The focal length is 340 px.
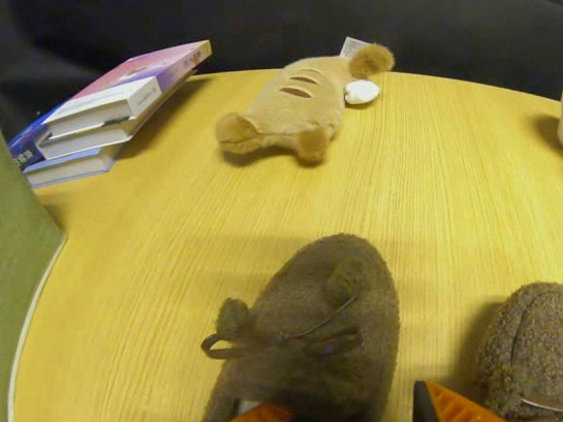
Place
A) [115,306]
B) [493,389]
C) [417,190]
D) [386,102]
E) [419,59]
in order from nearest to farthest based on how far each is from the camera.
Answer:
1. [493,389]
2. [115,306]
3. [417,190]
4. [386,102]
5. [419,59]

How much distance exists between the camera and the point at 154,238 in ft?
0.984

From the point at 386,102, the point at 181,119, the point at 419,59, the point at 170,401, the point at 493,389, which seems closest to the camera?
the point at 493,389

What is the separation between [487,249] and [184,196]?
0.285m

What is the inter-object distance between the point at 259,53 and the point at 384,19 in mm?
244

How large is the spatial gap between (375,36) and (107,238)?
558mm

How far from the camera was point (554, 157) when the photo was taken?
0.987ft

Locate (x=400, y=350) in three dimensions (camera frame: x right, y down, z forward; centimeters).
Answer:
(7.0, 9.9, 18.3)

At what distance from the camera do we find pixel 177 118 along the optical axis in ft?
1.580

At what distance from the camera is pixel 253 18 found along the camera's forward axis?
547 millimetres

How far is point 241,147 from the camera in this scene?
1.067ft

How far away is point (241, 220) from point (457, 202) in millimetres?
190

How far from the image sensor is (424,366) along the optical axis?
0.561ft

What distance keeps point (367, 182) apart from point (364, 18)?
0.429 meters

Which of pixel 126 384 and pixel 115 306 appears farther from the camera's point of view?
pixel 115 306

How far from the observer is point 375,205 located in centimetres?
28.0

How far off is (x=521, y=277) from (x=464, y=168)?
5.75 inches

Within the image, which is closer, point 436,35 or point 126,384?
point 126,384

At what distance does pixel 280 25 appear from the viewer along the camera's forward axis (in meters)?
0.552

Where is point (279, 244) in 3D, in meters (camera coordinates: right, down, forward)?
(-0.002, 0.030, 0.268)

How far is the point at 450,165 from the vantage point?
0.306m

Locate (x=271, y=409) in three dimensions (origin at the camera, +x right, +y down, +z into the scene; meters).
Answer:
(-0.009, 0.085, 0.110)

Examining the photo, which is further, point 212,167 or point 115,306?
point 212,167
